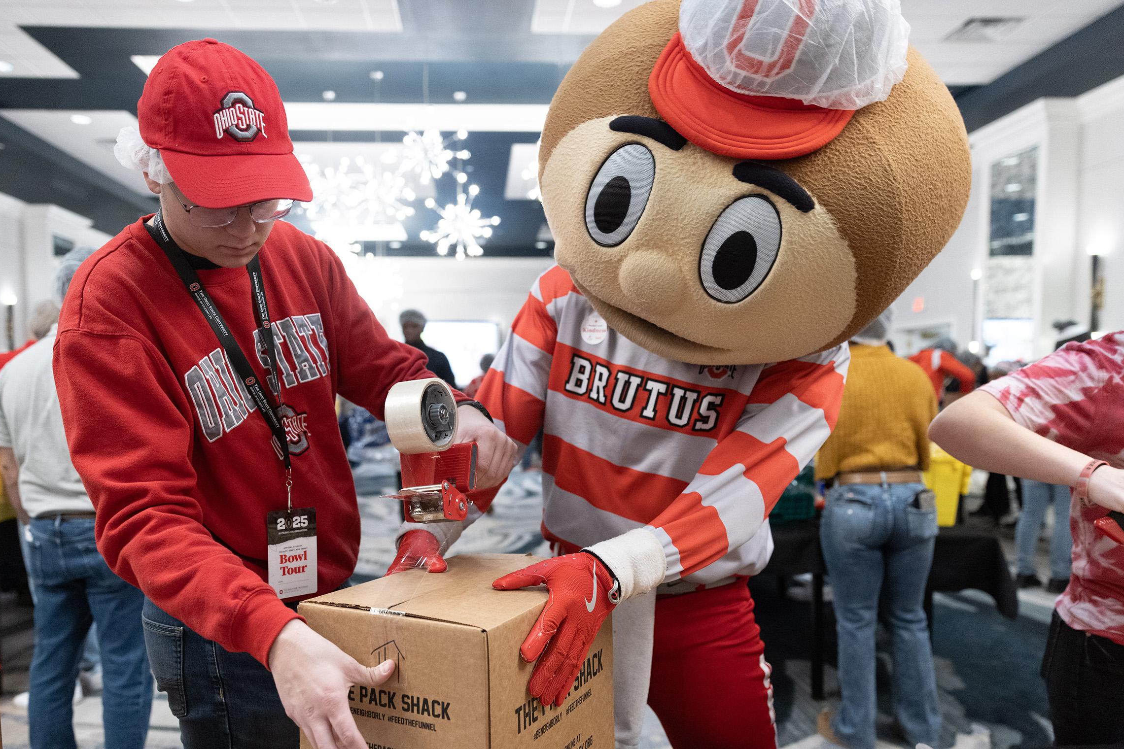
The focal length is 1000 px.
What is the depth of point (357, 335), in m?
1.505
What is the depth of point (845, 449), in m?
2.807
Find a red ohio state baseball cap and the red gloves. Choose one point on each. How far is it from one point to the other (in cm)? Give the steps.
Red ohio state baseball cap: pixel (221, 127), depth ≈ 119.3 cm
Red gloves: pixel (563, 620), depth ≈ 108.4 cm
Gap in the image plane ≈ 70.0 cm
Depth gap = 119.3 − 108.4 = 10.9 cm
Total distance = √(gap in the image plane² + depth gap²) = √(70.0² + 10.9²) = 70.8 cm
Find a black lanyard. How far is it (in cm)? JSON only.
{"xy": [230, 338], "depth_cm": 130.8}
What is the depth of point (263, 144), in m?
1.227
